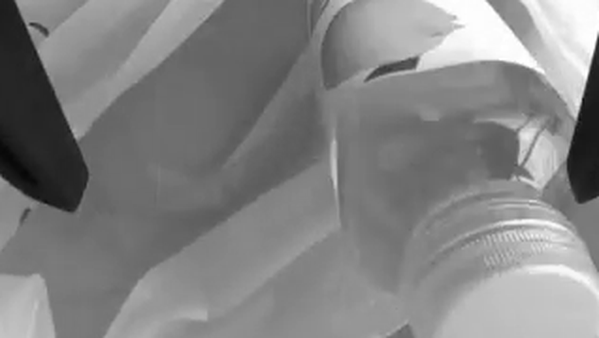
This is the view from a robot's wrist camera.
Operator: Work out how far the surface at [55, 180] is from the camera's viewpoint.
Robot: Somewhere near 11.2 centimetres.
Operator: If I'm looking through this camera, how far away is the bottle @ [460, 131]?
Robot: Its depth is about 13.3 centimetres.
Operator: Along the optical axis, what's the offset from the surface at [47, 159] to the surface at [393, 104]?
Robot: The gap is 3.3 centimetres.
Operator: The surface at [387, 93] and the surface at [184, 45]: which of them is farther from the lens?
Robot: Looks like the surface at [184, 45].
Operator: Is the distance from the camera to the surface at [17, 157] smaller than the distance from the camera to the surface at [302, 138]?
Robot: Yes.
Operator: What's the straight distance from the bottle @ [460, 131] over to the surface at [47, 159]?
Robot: Close to 8.1 centimetres.
